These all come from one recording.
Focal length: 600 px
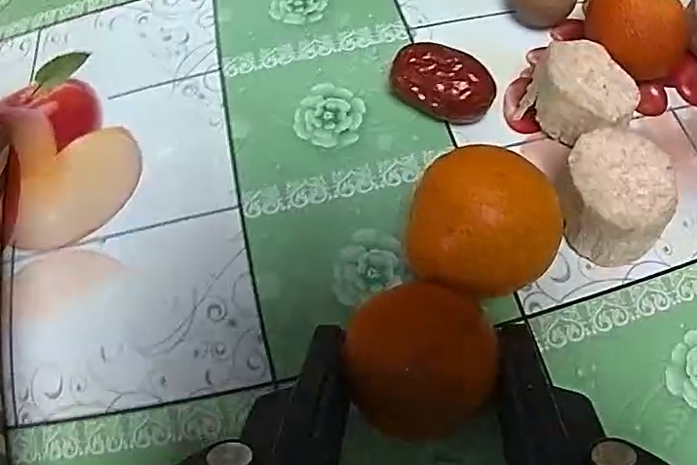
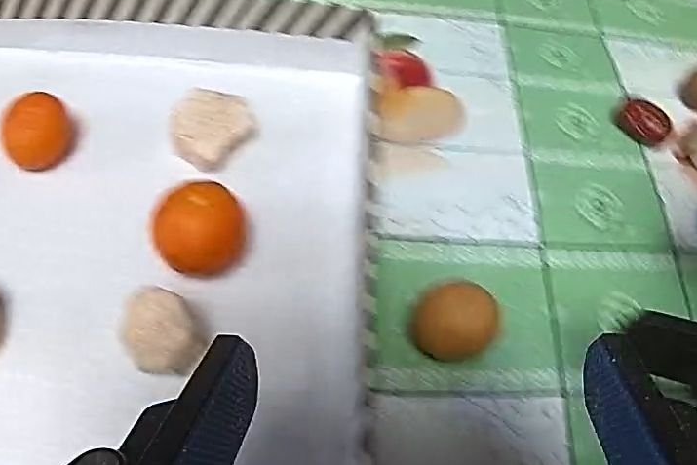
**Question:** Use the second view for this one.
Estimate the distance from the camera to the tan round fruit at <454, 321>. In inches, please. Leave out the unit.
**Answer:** 7.1

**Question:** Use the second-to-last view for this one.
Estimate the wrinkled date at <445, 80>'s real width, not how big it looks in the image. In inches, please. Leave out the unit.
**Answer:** 0.7

